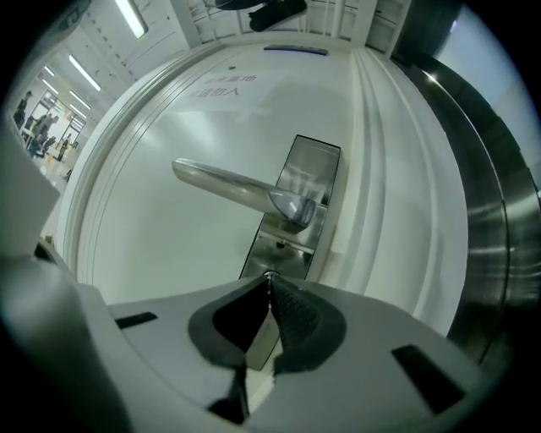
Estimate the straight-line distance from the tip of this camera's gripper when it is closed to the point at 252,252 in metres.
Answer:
0.033

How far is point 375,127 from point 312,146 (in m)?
0.104

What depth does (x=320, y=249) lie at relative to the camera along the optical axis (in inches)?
5.06

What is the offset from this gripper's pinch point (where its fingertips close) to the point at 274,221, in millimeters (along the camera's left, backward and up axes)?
(-11, -31, 46)

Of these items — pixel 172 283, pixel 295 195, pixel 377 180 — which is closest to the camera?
pixel 295 195

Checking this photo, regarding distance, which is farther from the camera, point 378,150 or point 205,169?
point 378,150

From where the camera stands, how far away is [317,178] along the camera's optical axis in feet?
0.493

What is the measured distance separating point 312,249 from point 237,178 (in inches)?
3.85

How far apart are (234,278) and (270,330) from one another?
0.074 meters

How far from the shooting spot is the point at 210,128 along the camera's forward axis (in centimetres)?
20.0

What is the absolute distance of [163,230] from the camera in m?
0.160

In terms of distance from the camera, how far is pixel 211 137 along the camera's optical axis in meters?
0.193

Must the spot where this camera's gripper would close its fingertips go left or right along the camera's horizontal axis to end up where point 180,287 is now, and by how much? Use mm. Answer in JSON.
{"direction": "left", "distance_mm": 116}

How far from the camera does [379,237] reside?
3.91 inches

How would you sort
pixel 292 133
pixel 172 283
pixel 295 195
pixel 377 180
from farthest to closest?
pixel 292 133
pixel 172 283
pixel 377 180
pixel 295 195

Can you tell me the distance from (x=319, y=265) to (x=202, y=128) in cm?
29.6

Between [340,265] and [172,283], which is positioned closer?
[340,265]

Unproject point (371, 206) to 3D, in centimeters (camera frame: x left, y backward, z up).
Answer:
(-10.2, -11.0, 0.8)

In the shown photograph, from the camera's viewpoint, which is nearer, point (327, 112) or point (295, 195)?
point (295, 195)

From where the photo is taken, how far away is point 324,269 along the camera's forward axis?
4.85 inches

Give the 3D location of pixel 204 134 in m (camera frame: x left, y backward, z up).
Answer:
(0.123, -0.198, 0.148)

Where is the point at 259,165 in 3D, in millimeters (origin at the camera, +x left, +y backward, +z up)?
(16, -170, 69)

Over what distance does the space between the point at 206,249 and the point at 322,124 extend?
25.9cm

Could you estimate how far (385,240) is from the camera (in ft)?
0.314

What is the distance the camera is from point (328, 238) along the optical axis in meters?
0.132

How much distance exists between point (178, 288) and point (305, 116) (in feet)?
1.102

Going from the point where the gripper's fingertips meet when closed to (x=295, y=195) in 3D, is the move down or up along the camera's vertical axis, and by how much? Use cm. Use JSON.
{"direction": "up", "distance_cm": 6.7}
